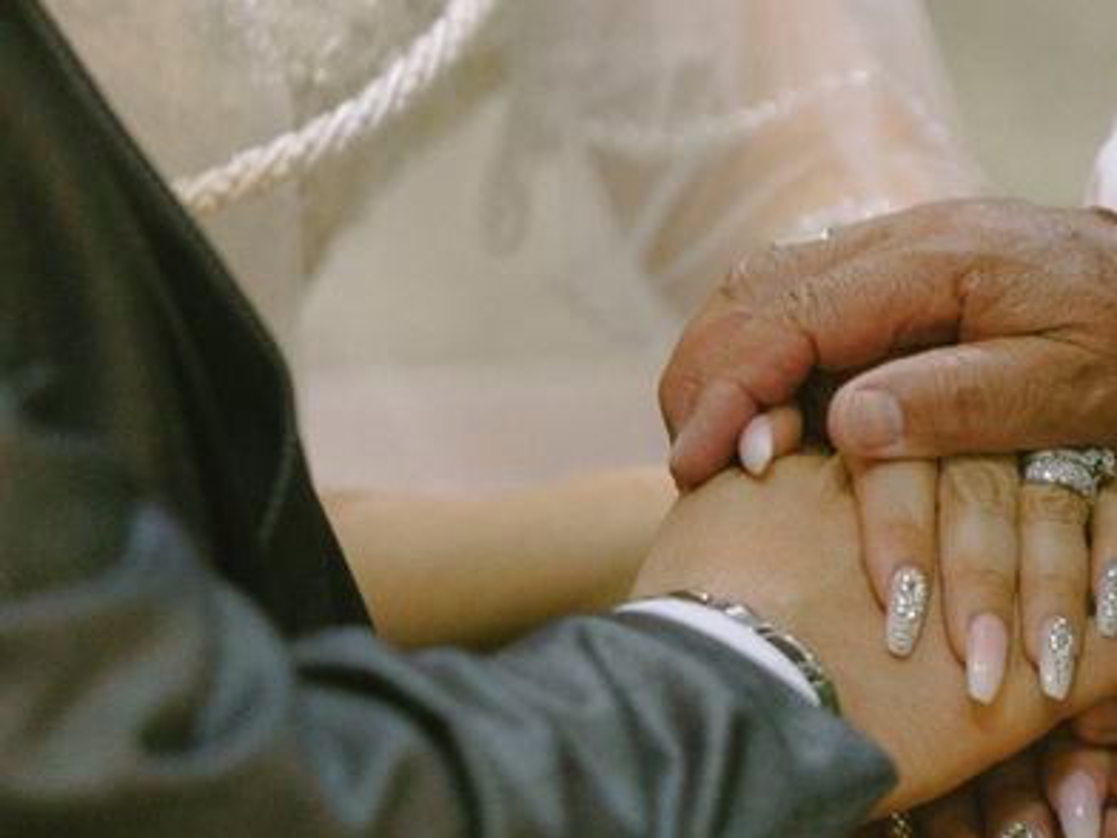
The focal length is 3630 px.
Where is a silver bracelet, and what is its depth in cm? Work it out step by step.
Location: (776, 642)
Edge pixels: (673, 591), (842, 705)
Span in pixels = sqrt((842 - 673)^2 + (705 - 591)^2) = 204 px
True span: about 5.4 cm
Distance = focal length * true span / span in pixels = 3630 * 5.4 / 204 = 96.1 cm
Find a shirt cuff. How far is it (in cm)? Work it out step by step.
Location: (725, 637)
Edge pixels: (622, 605), (819, 702)
Span in pixels = sqrt((819 - 622)^2 + (702 - 605)^2) = 220 px
True span: about 5.8 cm
Distance = focal length * true span / span in pixels = 3630 * 5.8 / 220 = 95.7 cm
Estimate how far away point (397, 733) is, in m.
0.840
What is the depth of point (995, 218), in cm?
119.5
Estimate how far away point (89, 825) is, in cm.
78.2
